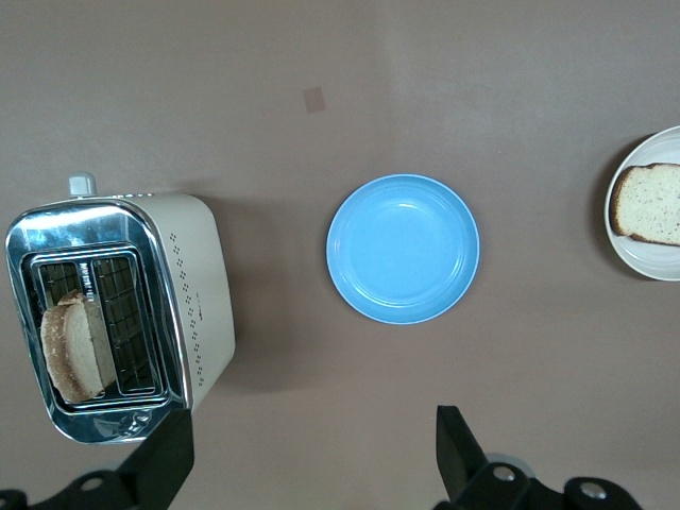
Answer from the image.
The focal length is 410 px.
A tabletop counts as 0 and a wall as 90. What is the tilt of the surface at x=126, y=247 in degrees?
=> 7
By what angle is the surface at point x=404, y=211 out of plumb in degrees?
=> 87
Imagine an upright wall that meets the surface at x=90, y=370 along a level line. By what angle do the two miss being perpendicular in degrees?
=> 85
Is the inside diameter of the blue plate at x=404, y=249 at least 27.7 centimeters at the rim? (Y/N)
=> N
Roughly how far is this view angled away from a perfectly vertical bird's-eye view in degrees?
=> 10
